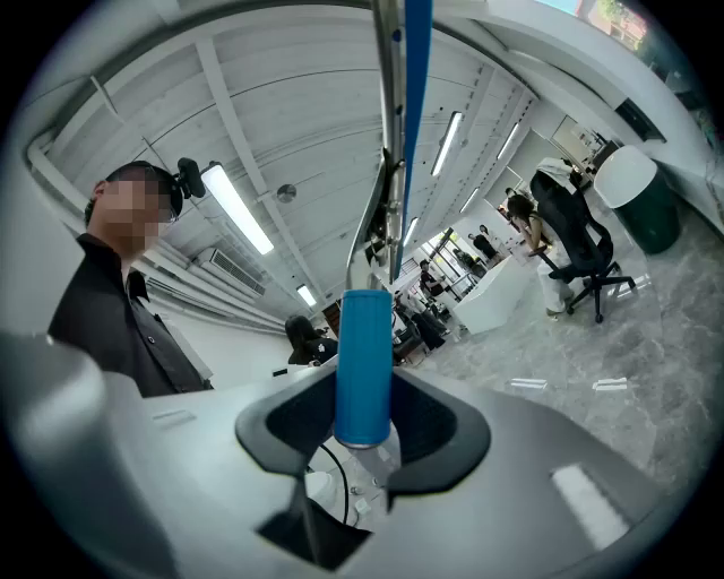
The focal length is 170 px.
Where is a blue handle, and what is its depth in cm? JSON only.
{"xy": [363, 366], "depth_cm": 8.4}
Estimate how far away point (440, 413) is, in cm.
5.8
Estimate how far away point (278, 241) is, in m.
2.27
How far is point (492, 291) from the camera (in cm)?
212.1
